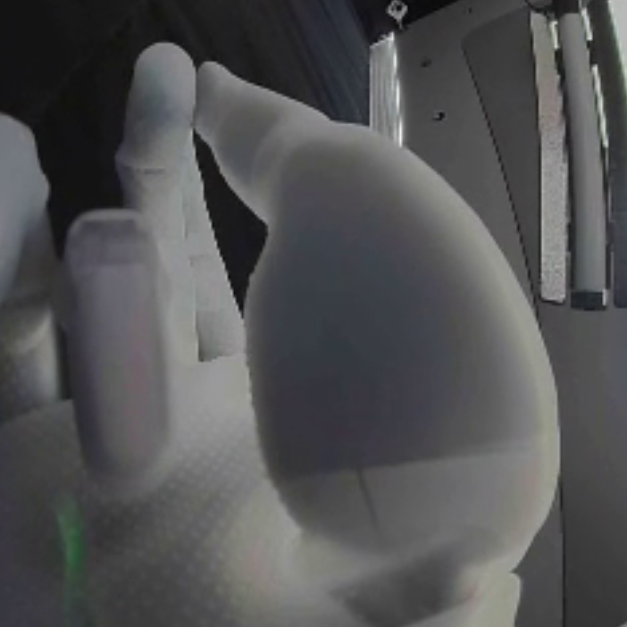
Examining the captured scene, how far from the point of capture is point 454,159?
69.50 inches

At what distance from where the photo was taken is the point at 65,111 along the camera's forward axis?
0.509 m

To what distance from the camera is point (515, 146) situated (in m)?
1.621

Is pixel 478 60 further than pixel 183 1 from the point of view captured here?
Yes

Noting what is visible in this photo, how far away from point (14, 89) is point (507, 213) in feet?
5.893

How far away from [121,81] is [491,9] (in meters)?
2.617

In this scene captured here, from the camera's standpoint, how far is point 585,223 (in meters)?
0.395

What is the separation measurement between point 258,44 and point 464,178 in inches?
45.58

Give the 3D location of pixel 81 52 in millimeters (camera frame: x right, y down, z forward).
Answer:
(-457, -391, 524)

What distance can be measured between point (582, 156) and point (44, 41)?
0.894 metres

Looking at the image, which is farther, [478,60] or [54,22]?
[478,60]

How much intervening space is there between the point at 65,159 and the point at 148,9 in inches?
16.27

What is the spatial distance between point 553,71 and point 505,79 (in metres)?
1.766

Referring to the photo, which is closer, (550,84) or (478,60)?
(550,84)

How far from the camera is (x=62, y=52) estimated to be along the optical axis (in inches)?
19.12

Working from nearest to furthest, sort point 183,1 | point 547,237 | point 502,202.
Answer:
point 547,237
point 183,1
point 502,202

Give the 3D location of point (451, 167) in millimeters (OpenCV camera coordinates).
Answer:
(738, -575, 1759)

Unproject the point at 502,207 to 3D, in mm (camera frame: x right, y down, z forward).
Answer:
(891, -347, 1548)

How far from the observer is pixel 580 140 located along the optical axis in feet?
1.315

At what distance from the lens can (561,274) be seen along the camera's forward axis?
1.328 ft

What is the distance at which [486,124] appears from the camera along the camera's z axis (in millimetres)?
1745

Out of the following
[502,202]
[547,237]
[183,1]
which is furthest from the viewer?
[502,202]

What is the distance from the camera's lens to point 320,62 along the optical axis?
1588 mm
